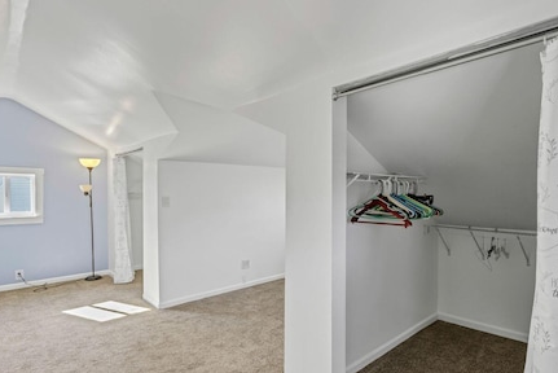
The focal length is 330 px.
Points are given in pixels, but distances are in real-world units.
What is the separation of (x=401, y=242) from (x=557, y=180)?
191cm

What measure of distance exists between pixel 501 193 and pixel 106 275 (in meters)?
5.34

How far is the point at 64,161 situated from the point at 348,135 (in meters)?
4.53

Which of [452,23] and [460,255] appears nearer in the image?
[452,23]

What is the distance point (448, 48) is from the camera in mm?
1468

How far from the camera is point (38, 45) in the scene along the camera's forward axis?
257 cm

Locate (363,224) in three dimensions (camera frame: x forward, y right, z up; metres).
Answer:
(2.54, 0.62, -0.29)

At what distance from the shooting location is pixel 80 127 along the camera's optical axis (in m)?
4.60

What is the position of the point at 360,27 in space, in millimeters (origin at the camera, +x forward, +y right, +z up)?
(1556, 362, 722)

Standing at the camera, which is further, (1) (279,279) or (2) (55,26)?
(1) (279,279)

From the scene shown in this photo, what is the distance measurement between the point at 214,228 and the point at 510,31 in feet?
11.9

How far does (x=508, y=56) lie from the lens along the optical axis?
1554mm

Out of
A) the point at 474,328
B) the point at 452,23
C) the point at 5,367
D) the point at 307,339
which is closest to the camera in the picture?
the point at 452,23

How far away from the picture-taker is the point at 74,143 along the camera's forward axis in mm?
4924

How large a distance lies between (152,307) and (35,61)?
2.84m

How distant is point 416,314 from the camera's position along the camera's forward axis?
3196 mm

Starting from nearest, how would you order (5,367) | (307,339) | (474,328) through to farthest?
(307,339), (5,367), (474,328)

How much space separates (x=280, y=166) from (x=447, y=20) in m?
3.66

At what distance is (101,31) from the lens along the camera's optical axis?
2085mm

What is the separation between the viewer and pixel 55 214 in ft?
15.4

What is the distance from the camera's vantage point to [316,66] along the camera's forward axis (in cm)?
188

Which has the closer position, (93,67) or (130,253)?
(93,67)

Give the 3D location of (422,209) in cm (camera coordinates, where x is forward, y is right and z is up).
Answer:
(256, 106, -18)
